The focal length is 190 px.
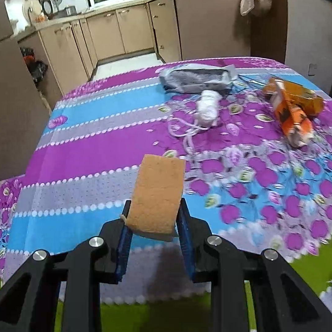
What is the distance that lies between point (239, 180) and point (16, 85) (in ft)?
2.535

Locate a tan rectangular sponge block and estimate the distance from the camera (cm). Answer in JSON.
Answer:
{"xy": [158, 196], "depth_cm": 9.9}

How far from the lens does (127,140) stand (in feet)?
0.787

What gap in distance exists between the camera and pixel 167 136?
23.5 cm

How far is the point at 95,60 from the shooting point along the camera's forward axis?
2086 millimetres

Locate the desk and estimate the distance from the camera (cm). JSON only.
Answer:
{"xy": [98, 148], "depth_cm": 23.6}

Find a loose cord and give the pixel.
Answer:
[208,107]

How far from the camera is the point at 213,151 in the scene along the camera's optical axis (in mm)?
210

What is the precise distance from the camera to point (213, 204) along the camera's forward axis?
0.550ft

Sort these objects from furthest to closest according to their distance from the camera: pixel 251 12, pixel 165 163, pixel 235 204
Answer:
pixel 251 12 → pixel 235 204 → pixel 165 163

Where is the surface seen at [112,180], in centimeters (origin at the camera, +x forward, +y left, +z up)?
(19.9, 5.8, -1.6)

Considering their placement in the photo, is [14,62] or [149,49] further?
[149,49]

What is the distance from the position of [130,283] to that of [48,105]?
4.263 ft

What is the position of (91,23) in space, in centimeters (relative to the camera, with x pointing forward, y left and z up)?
(180.5, 94.8, 185.9)

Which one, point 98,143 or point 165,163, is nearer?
point 165,163

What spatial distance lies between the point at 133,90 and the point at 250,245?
320mm

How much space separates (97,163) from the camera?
219 mm

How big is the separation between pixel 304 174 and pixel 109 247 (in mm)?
208

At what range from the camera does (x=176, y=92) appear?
308mm

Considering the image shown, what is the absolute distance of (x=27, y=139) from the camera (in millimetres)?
571
